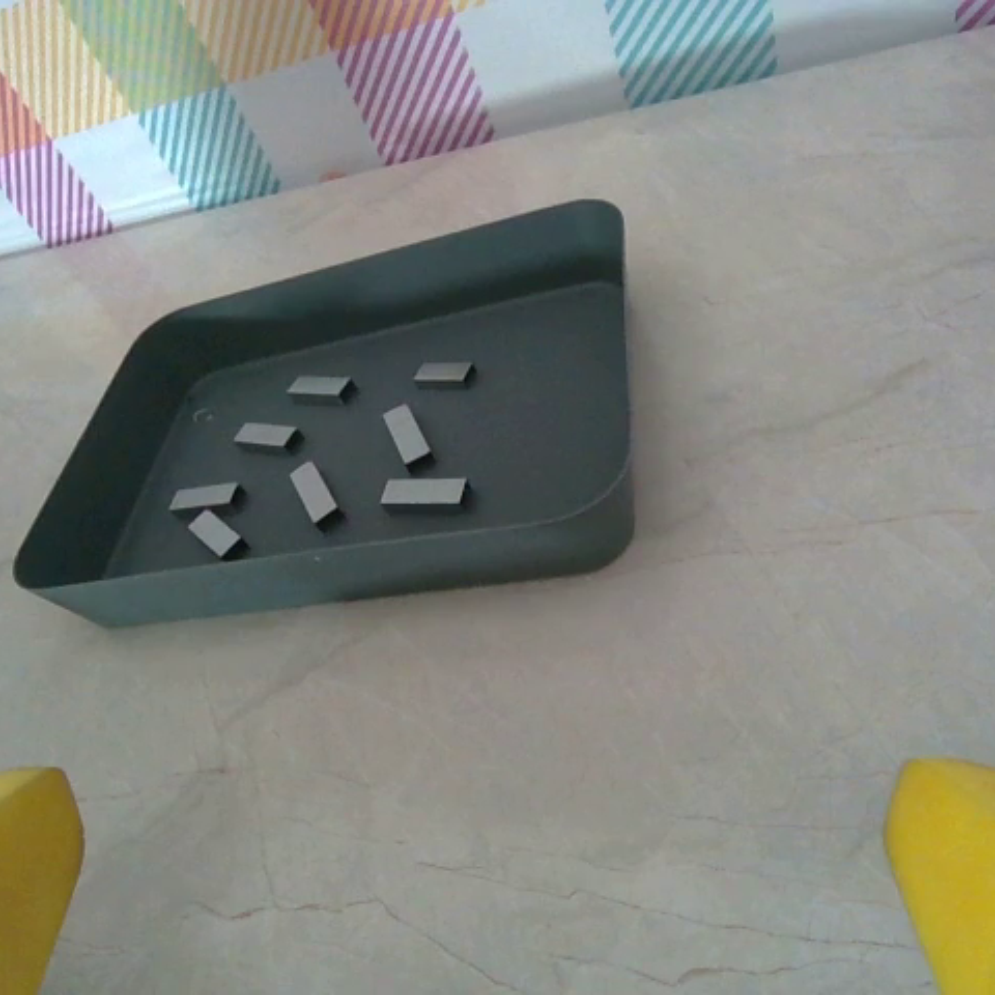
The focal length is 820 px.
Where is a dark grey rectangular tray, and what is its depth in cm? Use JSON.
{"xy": [334, 575], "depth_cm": 30.3}
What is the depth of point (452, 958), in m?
0.228
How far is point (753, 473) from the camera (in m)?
0.296
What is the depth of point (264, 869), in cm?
26.6
